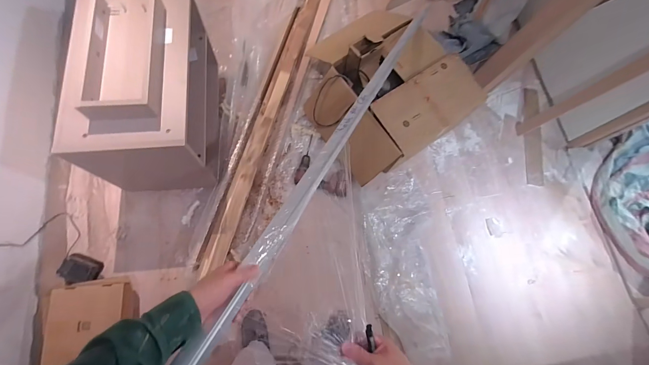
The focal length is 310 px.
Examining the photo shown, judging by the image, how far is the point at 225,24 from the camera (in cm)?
148.9

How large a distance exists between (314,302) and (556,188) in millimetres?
1184

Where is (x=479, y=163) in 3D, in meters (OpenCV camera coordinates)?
(0.714, -0.089, 1.450)

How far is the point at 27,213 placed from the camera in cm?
113.5

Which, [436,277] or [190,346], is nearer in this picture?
[190,346]

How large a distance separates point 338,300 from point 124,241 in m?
0.92

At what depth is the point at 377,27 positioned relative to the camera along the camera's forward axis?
133.9cm

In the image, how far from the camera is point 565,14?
46.09 inches

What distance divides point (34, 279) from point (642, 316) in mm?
2396

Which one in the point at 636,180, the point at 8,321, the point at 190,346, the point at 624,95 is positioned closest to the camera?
the point at 190,346

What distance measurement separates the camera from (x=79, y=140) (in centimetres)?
88.0

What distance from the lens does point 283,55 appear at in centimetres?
144.8

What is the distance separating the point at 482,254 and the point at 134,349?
135.8 centimetres

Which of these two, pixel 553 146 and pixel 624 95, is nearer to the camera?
pixel 624 95

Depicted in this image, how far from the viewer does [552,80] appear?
152.1 cm

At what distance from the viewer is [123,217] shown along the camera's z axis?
127.6 centimetres

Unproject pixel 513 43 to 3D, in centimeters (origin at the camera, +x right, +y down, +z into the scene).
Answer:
(81.8, -60.3, 136.2)

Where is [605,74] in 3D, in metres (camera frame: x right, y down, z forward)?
(1.124, -0.433, 1.270)

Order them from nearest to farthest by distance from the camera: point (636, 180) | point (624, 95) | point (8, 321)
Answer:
point (8, 321) < point (624, 95) < point (636, 180)

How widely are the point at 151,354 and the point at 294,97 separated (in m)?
1.24

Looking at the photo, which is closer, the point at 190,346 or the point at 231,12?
the point at 190,346

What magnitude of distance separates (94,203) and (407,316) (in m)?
1.37

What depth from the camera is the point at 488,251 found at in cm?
136.3
